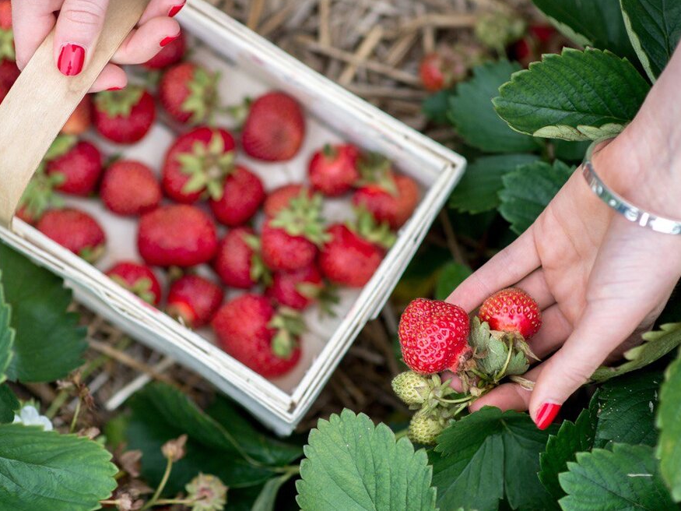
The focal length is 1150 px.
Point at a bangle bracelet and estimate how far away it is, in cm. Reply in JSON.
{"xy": [637, 212], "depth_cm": 45.0}
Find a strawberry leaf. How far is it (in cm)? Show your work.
Pixel: (572, 96)
Endpoints: (496, 105), (649, 86)
Apparent span = sqrt((649 - 496)^2 + (105 - 86)^2) = 154 px
True span: about 6.9 cm
Distance from the camera = focal length * true span / apparent span = 1150 * 6.9 / 154 = 51.5 cm
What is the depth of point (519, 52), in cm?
70.8
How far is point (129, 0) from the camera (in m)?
0.533
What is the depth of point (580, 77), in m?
0.517
